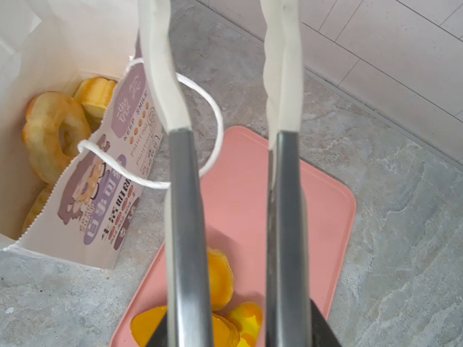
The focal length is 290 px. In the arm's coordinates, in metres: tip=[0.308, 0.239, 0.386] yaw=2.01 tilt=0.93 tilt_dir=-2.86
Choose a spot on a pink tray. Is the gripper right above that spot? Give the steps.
Pink tray: pixel (234, 185)
Where the gripper would land: (237, 318)
Error right in the image ≈ 0.069 m
Error up in the image ≈ 0.169 m
Image right, in the arm's axes = (cos(yaw), sin(yaw)) = (cos(2.01), sin(2.01)) = (-0.425, 0.905)
Image up, in the arm's axes = (-sin(yaw), cos(yaw)) = (-0.905, -0.425)
Move = error right · image right + error up · image up = 0.069 · (-0.425, 0.905) + 0.169 · (-0.905, -0.425) = (-0.182, -0.009) m
Goal = tip + move = (0.308, 0.239) + (-0.182, -0.009) = (0.126, 0.230) m
Length of the move = √((-0.182)² + (-0.009)²) = 0.182 m
Lined up (within 0.02 m)? 0.182 ≥ 0.02, so no
